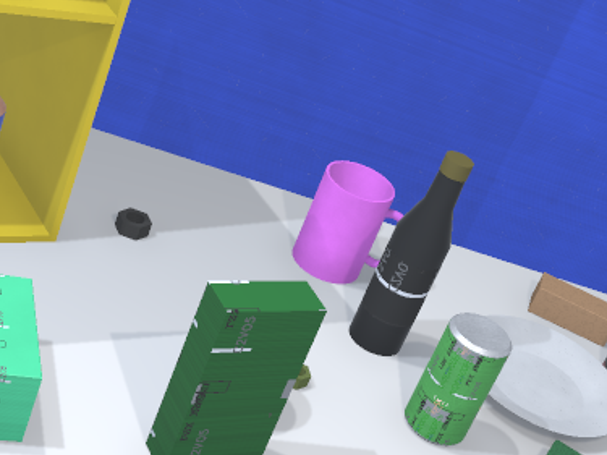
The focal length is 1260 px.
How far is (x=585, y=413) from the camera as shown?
1359 millimetres

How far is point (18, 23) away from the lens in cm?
134.3

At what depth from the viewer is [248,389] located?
1.047 m

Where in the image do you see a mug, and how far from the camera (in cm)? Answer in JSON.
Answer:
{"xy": [343, 222], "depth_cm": 137.5}

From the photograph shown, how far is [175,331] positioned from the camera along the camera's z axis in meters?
1.242

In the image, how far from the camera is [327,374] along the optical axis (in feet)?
4.156

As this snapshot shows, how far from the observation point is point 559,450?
4.053 ft

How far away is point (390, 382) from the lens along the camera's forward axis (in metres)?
1.292

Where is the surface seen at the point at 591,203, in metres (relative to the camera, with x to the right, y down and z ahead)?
(0.400, -0.034, 1.726)

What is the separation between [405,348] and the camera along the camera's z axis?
4.444 ft

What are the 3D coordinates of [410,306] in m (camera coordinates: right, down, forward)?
(0.110, 0.082, 1.297)
